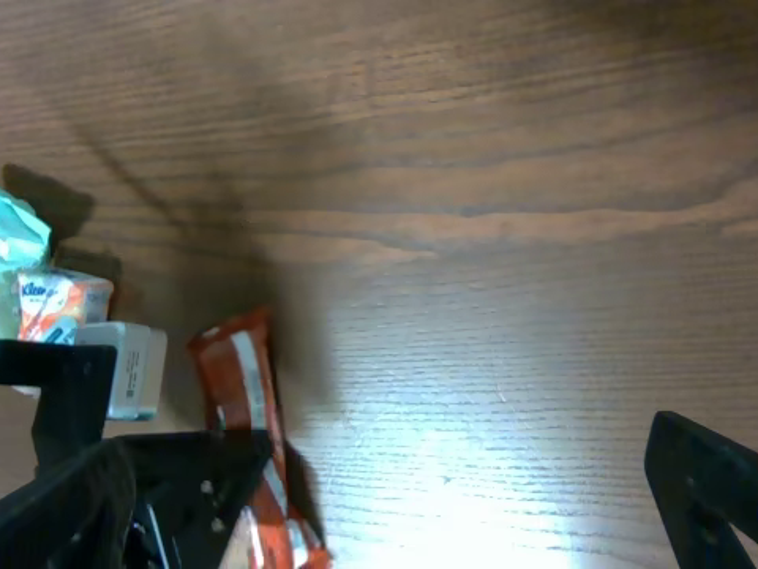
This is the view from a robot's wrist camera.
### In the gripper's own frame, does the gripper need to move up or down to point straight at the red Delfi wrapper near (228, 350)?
down

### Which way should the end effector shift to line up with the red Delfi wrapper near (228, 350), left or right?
left

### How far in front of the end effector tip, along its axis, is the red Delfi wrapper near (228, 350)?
18.9 cm

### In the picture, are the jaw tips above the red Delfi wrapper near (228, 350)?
no

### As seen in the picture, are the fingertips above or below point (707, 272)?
below

